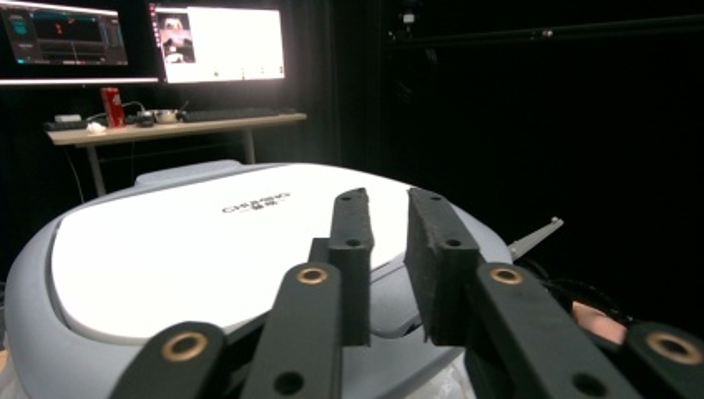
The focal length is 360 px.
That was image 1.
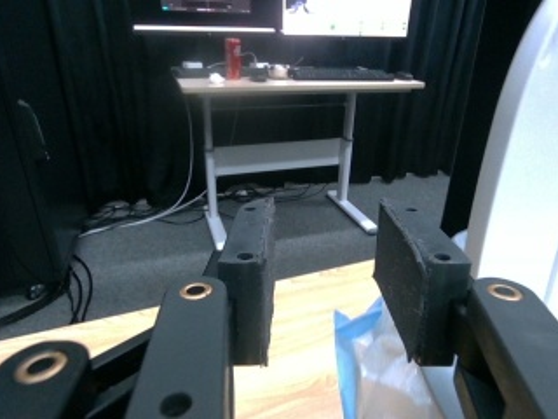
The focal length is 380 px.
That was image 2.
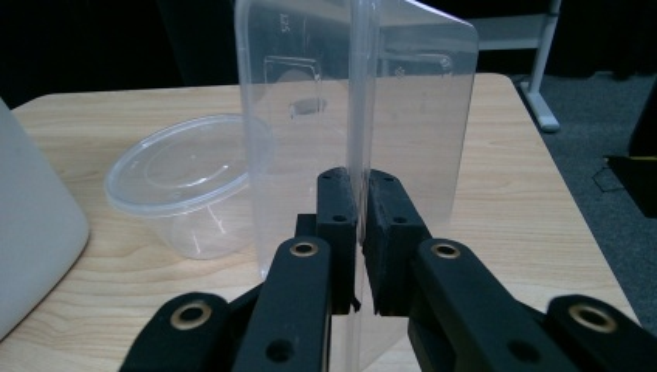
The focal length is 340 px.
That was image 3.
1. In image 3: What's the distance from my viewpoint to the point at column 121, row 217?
Depth: 0.30 m.
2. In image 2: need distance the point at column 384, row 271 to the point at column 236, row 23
That's roughly 1.74 m.
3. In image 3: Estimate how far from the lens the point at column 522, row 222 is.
Looks like 0.24 m.
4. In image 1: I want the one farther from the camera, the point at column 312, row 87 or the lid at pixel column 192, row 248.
I think the point at column 312, row 87.
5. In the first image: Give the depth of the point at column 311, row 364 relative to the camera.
Roughly 0.05 m.
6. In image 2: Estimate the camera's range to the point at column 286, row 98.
1.88 m.
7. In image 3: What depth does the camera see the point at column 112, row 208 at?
0.32 m from the camera.
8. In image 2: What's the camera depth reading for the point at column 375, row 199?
2.23 m or so.
